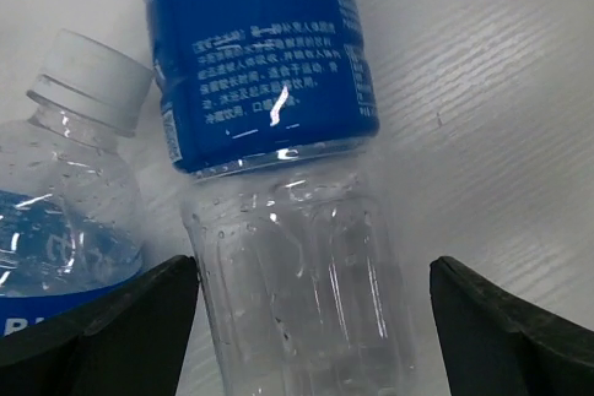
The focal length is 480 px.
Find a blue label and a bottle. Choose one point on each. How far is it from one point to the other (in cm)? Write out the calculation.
Blue label: at (257, 30), depth: about 11.9 cm
Bottle: at (38, 201), depth: about 13.6 cm
Offset in the image plane: about 7.8 cm
Depth offset = 13.6 - 11.9 = 1.7 cm
Straight-line distance = sqrt(offset in the image plane^2 + depth offset^2) = sqrt(7.8^2 + 1.7^2) = 8.0 cm
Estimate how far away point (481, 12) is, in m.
0.175
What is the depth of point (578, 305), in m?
0.179
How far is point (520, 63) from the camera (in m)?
0.175
